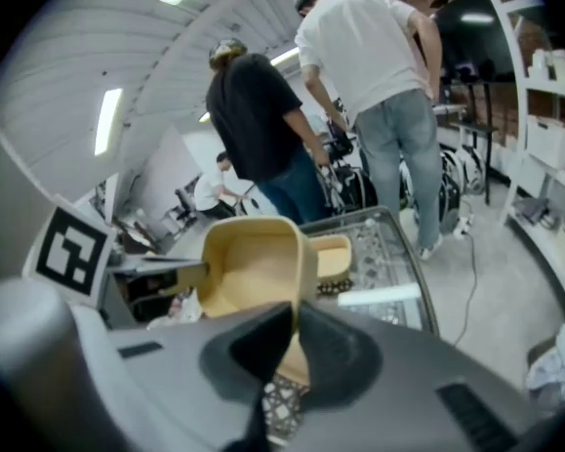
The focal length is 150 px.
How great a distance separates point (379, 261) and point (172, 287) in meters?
0.378

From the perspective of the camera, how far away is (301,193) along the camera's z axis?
68.6cm

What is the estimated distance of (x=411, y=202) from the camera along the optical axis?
3.332 ft

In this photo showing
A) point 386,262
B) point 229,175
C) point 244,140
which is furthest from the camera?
point 229,175

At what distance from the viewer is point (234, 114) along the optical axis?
51.8 cm

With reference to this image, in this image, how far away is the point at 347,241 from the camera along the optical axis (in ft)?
1.094

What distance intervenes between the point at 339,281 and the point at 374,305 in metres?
0.092

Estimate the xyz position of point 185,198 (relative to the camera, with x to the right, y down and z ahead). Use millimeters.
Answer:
(-2908, -824, 3994)

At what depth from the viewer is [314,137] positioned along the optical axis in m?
0.592

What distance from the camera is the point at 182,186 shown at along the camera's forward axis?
12.447ft

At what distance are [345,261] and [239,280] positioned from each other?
0.255 m

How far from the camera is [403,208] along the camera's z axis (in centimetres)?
112.8

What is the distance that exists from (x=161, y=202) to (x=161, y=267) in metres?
5.917

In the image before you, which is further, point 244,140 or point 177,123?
point 177,123

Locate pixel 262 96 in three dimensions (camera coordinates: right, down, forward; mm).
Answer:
(-88, -521, 479)

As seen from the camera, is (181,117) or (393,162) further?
(181,117)

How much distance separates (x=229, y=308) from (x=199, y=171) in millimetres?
4120

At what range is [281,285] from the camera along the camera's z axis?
15.3cm

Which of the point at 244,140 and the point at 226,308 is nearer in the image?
the point at 226,308

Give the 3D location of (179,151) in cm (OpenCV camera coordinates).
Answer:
(-269.1, -190.5, 317.7)

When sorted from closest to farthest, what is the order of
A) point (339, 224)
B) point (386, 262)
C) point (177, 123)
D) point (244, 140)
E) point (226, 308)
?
point (226, 308) → point (386, 262) → point (339, 224) → point (244, 140) → point (177, 123)

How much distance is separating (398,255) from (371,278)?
86 millimetres

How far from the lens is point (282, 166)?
599mm
